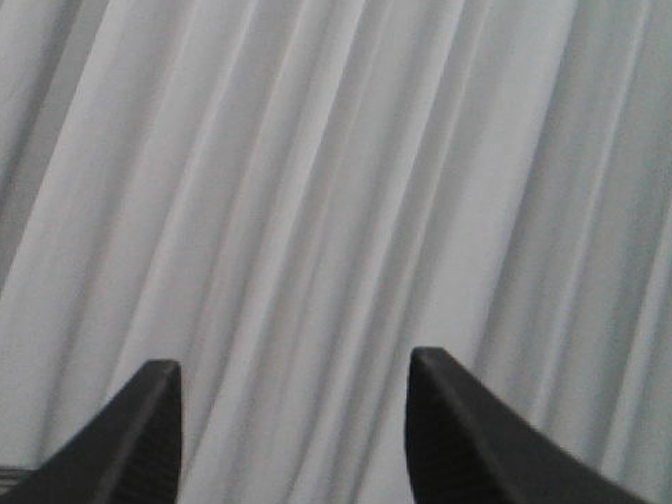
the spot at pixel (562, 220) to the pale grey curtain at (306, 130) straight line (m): 0.39
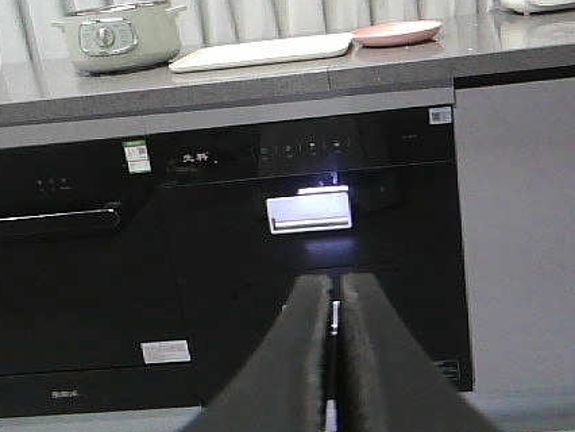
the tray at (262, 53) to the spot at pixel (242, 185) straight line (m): 0.33
